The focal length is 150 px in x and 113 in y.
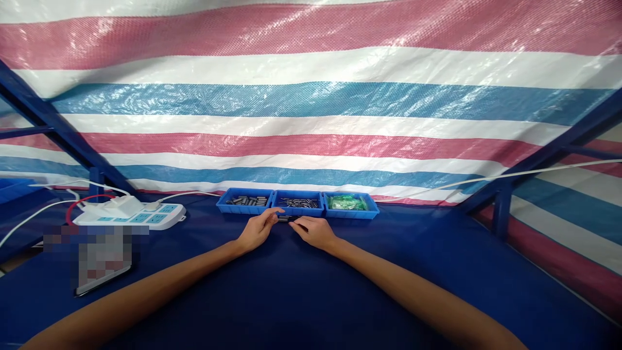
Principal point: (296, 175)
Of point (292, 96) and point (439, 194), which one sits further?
point (439, 194)

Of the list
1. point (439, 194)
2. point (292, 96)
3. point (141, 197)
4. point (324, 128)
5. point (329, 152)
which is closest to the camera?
point (292, 96)

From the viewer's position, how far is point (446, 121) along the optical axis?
0.33 metres

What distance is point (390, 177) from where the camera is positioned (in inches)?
17.36

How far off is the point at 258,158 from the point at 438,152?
46.8 centimetres

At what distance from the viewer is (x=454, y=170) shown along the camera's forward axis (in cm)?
43.3

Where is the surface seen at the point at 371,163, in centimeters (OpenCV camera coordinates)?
(20.5, -4.2, 41.3)

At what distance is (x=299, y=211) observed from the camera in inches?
16.83

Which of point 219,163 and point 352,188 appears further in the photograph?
point 352,188

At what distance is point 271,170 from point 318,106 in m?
0.25

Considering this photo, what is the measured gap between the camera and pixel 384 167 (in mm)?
423

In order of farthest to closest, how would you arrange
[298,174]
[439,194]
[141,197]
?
[141,197] > [439,194] > [298,174]

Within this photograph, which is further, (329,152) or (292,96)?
(329,152)

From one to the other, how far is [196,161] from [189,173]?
6.6cm

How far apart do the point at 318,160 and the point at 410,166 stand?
0.843 feet

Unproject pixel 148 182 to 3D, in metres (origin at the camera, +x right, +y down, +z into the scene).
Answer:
(-0.495, 0.033, 0.511)

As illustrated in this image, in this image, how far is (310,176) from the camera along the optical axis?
0.45m

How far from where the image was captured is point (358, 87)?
280 mm

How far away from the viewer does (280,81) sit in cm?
28.8

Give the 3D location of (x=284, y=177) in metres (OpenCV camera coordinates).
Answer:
(-0.035, 0.010, 0.456)

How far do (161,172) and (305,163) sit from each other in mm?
452

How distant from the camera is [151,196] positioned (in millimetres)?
557

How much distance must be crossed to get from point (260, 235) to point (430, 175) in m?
0.53
